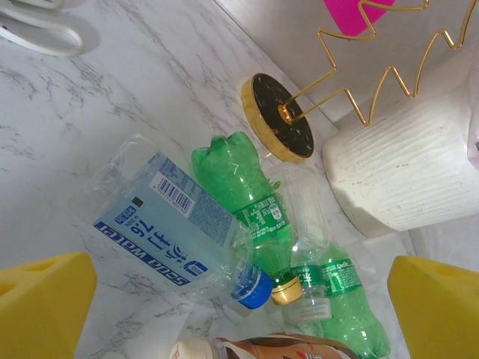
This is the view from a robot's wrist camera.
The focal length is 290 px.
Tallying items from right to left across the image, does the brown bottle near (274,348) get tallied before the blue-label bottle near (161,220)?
yes
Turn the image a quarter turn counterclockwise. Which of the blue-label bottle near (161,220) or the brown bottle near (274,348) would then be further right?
the brown bottle
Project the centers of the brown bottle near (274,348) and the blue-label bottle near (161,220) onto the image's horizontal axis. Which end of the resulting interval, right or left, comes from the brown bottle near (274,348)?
right
